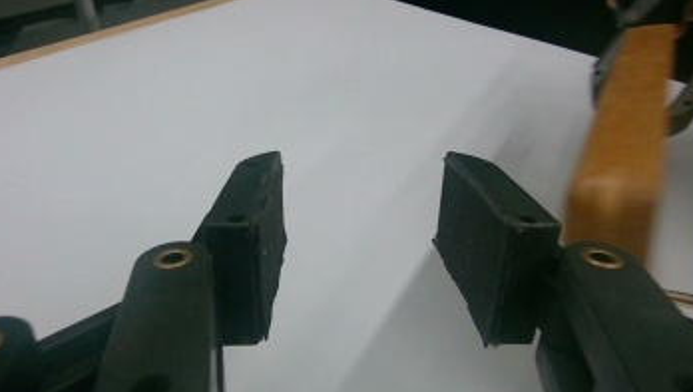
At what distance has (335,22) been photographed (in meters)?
0.551

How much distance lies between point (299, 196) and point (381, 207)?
5.3 centimetres

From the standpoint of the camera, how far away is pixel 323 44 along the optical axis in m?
0.488

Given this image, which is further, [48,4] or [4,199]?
[48,4]

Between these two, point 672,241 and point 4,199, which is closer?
point 4,199

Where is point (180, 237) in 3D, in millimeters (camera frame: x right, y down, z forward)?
(-92, 23, 236)

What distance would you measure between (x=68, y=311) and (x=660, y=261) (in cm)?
32.9

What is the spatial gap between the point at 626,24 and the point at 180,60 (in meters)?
0.365

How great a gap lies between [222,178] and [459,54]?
0.343 m

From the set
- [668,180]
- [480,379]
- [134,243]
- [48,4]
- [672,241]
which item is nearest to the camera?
[480,379]

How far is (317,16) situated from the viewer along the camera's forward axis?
56.2 cm

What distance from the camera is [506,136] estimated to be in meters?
0.368

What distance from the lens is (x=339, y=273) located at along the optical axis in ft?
0.754

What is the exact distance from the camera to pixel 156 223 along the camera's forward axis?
0.799 feet

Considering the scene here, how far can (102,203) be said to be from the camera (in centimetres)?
25.2

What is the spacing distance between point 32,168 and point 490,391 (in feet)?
0.969

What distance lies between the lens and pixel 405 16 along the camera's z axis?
601 mm

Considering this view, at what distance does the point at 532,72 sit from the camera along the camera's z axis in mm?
482

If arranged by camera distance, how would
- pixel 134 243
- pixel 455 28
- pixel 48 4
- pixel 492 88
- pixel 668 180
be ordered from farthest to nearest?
pixel 48 4, pixel 455 28, pixel 492 88, pixel 668 180, pixel 134 243

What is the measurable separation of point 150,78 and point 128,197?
17.0 cm

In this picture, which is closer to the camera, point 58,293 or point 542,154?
point 58,293

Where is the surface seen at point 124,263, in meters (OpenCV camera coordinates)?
(-0.114, 0.035, 0.218)

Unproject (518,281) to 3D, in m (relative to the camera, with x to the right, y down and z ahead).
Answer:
(0.032, 0.016, 0.079)
